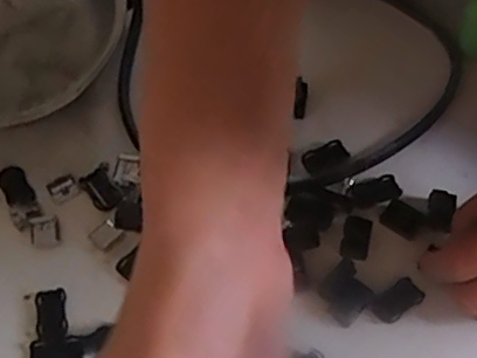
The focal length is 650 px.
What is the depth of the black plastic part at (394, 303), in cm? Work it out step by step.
Opposite edges: (374, 316), (417, 285)
True size ~ 3.4 cm
Size in pixels = sqrt((417 - 374)**2 + (316 - 285)**2) = 53 px
Depth = focal length * true size / size in pixels = 650 * 3.4 / 53 = 41.7 cm
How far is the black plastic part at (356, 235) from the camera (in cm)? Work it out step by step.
Opposite edges: (359, 215), (352, 260)
True size ~ 3.1 cm
Size in pixels = sqrt((359 - 352)**2 + (260 - 215)**2) = 46 px
Depth = focal length * true size / size in pixels = 650 * 3.1 / 46 = 43.8 cm
